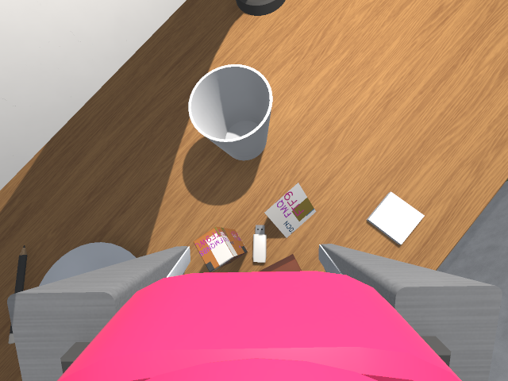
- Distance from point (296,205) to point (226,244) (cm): 10.4
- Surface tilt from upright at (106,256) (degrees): 73
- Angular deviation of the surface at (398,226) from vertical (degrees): 90
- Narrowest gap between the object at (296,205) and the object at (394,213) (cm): 6.2
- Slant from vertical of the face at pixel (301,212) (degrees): 38
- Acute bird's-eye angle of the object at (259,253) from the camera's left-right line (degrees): 89
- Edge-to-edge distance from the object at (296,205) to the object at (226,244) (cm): 4.7
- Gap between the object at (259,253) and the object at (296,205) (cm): 1.1
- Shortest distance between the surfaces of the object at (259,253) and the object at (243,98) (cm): 9.2
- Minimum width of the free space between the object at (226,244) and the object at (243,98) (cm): 8.6
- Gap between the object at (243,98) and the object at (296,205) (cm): 6.7
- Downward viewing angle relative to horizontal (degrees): 76
